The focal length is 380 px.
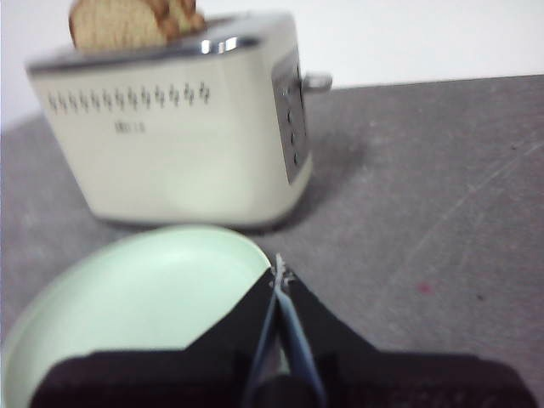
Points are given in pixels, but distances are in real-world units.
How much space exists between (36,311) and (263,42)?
27.5 cm

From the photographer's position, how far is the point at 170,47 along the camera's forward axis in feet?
1.01

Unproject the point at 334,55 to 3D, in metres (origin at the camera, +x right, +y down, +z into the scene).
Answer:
(0.104, -0.274, 0.716)

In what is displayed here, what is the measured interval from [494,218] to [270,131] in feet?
0.71

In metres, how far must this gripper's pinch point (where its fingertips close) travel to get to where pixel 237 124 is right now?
0.20

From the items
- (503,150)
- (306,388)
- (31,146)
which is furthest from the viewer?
(31,146)

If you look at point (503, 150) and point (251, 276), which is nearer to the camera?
point (251, 276)

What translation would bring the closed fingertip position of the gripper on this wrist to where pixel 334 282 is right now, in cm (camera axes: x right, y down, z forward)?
(4.5, 3.9, 17.8)

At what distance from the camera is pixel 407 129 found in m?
0.54

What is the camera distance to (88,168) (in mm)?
381

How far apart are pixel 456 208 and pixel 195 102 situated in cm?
25.8

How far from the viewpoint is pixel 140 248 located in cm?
36.1

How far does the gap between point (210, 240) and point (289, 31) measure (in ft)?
0.67

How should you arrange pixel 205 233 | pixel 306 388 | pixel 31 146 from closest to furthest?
pixel 306 388 < pixel 205 233 < pixel 31 146

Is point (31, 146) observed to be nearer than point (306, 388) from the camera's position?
No

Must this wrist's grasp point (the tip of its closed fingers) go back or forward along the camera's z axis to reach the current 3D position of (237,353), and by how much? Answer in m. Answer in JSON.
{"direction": "back", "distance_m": 0.071}

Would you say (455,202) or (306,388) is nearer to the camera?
(306,388)

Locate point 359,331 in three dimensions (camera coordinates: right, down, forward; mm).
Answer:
(56, 90, 267)

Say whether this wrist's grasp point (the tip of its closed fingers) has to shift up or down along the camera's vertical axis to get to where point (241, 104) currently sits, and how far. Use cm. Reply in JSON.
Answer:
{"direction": "up", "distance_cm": 10.4}

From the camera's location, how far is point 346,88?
74.7 centimetres

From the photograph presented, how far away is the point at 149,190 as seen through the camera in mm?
371

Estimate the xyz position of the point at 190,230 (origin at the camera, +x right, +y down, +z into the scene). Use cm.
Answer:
(-8.5, 2.7, 36.9)

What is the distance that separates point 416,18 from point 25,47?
0.81 metres

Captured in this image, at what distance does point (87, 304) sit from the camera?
1.053ft

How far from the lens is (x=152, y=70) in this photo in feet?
0.97

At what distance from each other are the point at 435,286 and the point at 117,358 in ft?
0.91

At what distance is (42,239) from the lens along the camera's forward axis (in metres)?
0.44
